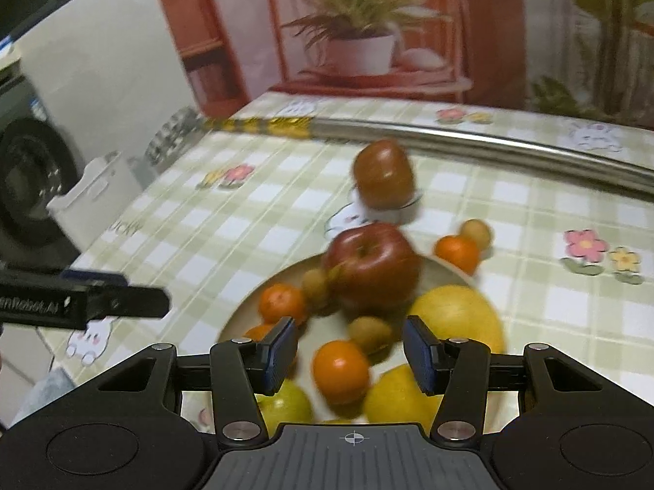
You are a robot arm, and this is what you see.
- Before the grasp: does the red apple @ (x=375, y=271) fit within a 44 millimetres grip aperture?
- no
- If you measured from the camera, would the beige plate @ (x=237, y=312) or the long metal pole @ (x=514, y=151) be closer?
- the beige plate
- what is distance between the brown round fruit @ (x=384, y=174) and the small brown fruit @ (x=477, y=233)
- I'd say 97 millimetres.
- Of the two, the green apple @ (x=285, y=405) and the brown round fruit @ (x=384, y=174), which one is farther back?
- The brown round fruit is the farther one.
